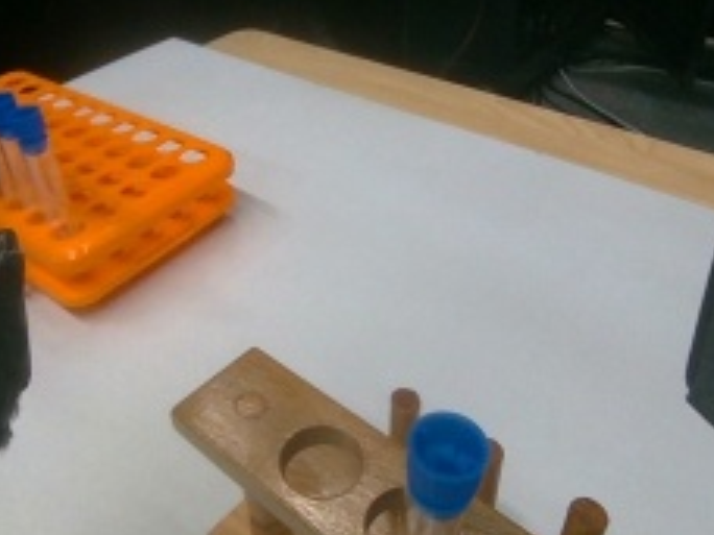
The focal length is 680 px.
To shove the orange rack at (148, 176) toward the middle of the image, which side of it do you press on, left or right? -> left
Poking the orange rack at (148, 176) so it moves away from the image's vertical centre line: left or right side? -> right
